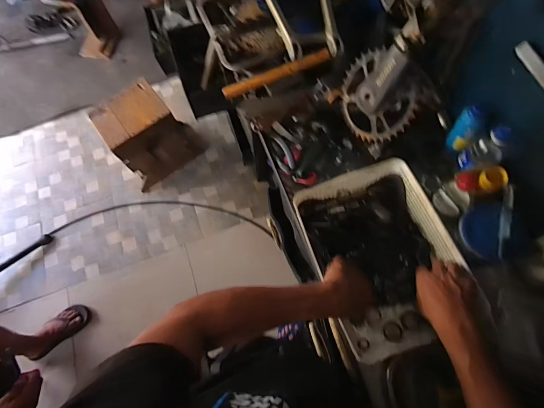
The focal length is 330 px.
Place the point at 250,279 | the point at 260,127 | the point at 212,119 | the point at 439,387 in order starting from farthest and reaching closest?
the point at 212,119 > the point at 250,279 > the point at 260,127 > the point at 439,387

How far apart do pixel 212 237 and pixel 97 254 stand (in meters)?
0.59

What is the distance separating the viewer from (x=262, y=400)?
0.31m

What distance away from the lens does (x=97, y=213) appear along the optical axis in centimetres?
173.4

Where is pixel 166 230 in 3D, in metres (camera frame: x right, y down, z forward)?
(-0.530, 0.134, 1.659)

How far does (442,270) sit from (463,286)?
4.3 cm

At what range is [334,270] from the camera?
0.56 metres

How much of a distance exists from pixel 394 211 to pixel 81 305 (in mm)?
1489

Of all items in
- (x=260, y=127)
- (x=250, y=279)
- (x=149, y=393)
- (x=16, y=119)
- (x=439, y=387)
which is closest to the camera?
(x=149, y=393)

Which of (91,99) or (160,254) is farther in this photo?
(91,99)

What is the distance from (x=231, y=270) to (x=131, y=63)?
4.763ft

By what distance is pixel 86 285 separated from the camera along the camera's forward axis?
1571 mm

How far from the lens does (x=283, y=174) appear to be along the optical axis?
0.75 m

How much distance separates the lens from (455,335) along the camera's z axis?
0.47 m

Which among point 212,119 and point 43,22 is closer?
point 212,119

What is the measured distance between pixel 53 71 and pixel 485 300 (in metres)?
2.52

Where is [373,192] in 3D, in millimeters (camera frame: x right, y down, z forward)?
(217, -23, 700)

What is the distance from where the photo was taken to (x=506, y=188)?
603mm

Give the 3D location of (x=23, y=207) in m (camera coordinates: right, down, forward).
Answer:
(-1.317, 0.019, 1.743)

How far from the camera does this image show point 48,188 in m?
1.77

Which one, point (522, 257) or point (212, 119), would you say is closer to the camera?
point (522, 257)

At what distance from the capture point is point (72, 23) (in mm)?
2187

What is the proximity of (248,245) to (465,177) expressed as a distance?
1.19m
